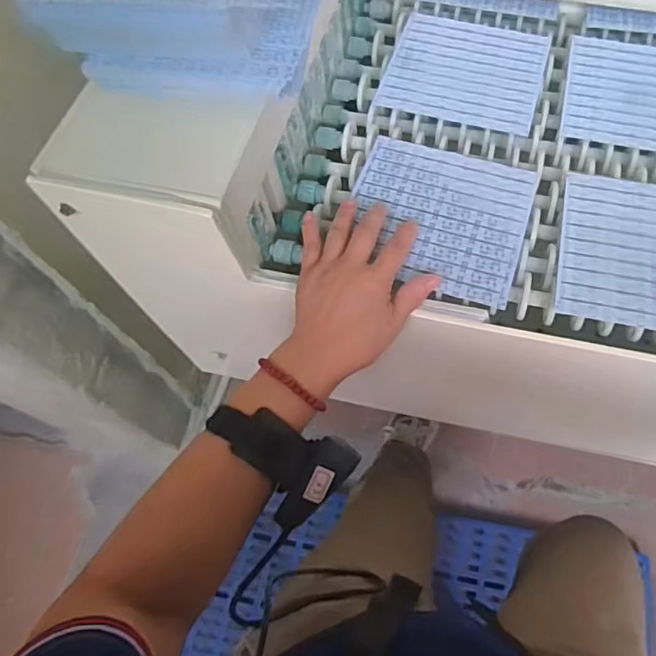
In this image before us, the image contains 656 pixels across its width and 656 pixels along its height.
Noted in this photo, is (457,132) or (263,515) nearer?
(263,515)

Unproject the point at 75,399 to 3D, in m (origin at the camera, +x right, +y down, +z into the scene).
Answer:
(-0.512, 0.140, 1.286)

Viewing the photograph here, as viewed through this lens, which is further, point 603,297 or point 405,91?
point 405,91

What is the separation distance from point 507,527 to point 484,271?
3.023 feet

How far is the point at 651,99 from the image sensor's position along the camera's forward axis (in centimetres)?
52.5

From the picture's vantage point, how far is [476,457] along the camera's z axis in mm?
1277

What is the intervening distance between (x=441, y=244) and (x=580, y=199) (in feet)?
0.44

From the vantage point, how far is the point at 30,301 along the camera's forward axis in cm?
85.3

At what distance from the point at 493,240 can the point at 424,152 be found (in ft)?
0.39

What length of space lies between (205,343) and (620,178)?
491 mm

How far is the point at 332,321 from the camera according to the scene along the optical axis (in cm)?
43.3

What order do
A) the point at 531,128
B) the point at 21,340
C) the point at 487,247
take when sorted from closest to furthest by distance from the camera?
the point at 487,247 < the point at 531,128 < the point at 21,340

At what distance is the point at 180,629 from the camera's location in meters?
0.42

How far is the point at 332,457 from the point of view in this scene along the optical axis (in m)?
0.43

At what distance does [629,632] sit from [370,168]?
537mm

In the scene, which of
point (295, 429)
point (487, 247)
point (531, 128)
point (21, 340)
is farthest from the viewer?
point (21, 340)

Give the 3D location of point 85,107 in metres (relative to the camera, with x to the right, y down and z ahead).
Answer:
(-0.188, -0.177, 0.466)

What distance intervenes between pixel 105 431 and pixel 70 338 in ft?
1.61

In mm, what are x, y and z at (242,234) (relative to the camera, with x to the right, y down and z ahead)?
(-66, -78, 467)

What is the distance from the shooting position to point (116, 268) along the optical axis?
56.8 cm

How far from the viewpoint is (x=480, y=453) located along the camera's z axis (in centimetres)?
128.3

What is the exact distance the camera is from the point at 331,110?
1.951ft

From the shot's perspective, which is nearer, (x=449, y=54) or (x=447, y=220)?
(x=447, y=220)
